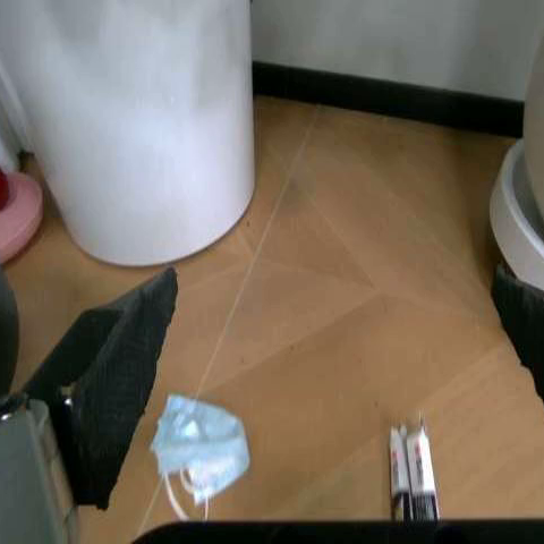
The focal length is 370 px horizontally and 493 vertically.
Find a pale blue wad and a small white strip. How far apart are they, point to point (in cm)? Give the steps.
Pale blue wad: at (202, 448), depth ≈ 39.9 cm
Small white strip: at (413, 474), depth ≈ 37.4 cm
Offset in the image plane ≈ 22.4 cm
Depth offset = 39.9 - 37.4 = 2.5 cm
Distance = √(offset in the image plane² + depth offset²) = √(22.4² + 2.5²) = 22.5 cm
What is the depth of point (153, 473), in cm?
40.4
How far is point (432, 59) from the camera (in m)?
0.786
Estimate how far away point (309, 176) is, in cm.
72.4
